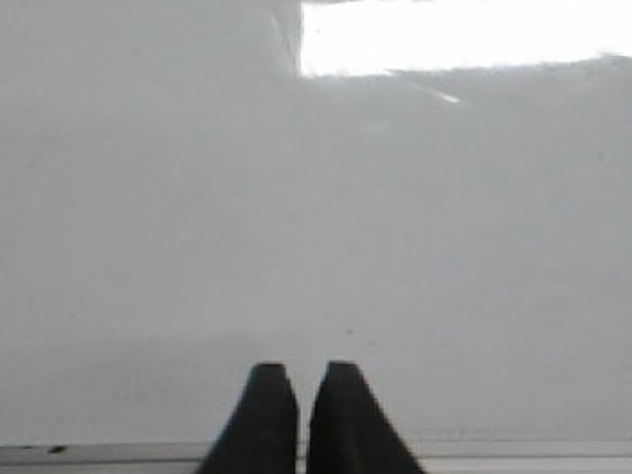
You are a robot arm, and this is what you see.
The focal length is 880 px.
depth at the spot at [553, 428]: 19 cm
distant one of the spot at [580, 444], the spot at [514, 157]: the spot at [514, 157]
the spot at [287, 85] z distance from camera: 20 cm
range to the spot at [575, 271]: 19 cm
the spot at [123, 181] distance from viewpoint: 19 cm
